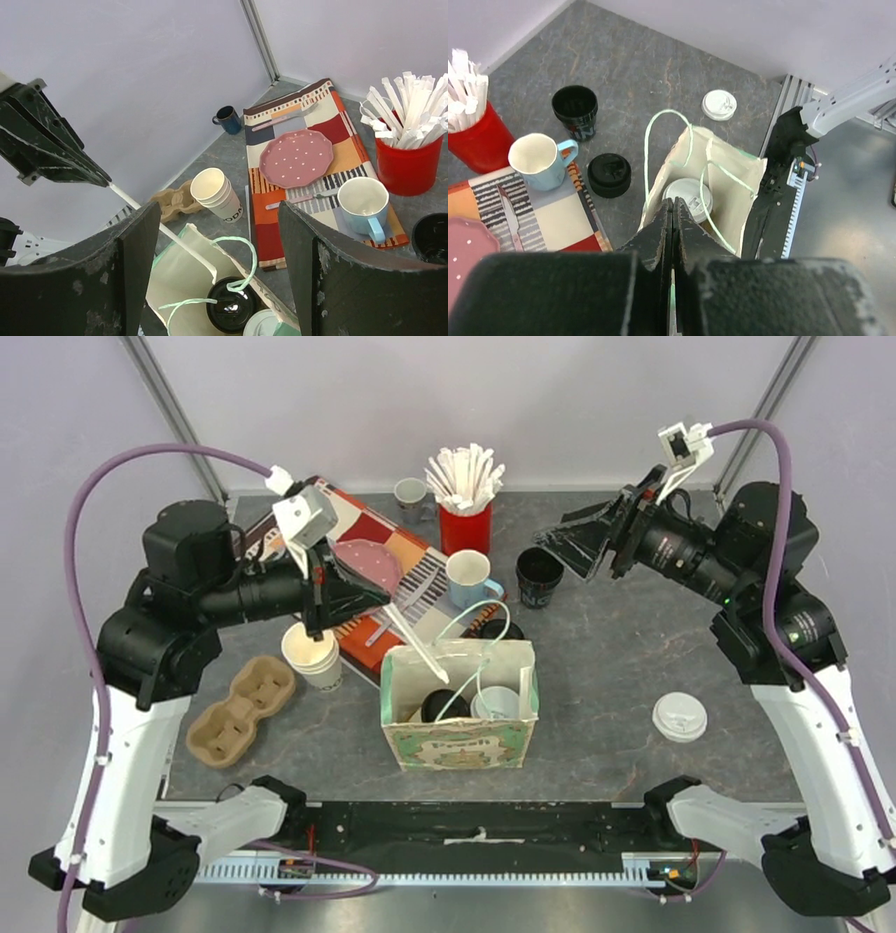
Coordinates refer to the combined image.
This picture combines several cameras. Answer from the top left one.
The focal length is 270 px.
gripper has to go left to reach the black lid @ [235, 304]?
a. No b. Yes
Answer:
a. No
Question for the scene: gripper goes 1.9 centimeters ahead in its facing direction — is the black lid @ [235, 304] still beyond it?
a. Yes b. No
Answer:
a. Yes
